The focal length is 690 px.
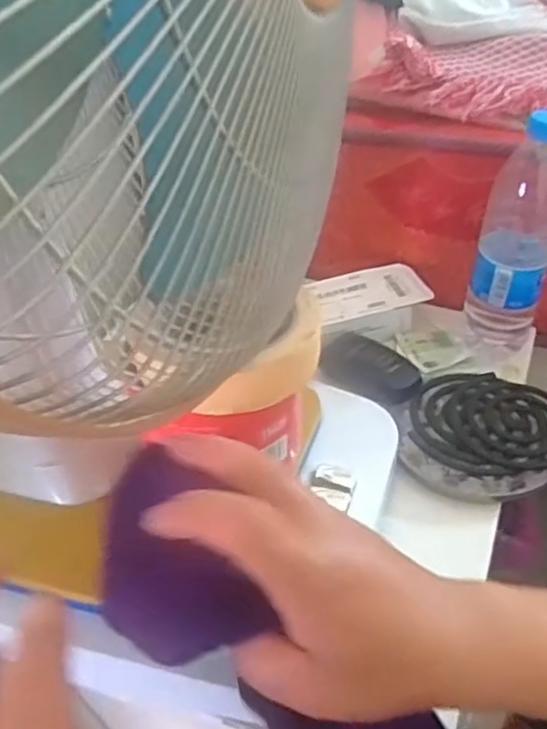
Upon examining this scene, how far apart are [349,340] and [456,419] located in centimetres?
12.7

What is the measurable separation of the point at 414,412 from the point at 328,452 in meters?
0.102

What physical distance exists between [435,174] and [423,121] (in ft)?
0.170

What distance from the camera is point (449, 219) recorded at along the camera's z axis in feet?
2.219

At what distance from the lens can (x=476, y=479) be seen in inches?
20.40

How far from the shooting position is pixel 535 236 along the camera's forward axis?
57.4 centimetres

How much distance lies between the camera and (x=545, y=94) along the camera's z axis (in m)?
0.630

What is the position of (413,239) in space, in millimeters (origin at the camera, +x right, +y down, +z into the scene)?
(143, -127, 699)

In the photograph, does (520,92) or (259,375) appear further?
(520,92)

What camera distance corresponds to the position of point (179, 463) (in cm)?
29.4

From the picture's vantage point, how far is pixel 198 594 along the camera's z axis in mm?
282

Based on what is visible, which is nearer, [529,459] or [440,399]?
[529,459]

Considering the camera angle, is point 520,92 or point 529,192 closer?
point 529,192

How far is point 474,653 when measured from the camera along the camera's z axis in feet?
0.905

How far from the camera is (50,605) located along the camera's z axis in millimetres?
277

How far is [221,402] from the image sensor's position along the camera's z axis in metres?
0.351

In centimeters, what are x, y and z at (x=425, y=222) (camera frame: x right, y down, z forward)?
(15.3, -14.2, 68.7)

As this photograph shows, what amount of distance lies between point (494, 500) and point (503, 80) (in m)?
0.405

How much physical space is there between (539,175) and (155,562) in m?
0.440

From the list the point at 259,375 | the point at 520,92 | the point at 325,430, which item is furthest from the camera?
the point at 520,92

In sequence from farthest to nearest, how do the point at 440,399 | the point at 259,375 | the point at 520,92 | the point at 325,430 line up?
the point at 520,92 → the point at 440,399 → the point at 325,430 → the point at 259,375

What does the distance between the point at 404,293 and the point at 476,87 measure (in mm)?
206

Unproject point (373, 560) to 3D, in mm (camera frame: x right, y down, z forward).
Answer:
(42, 81, 280)
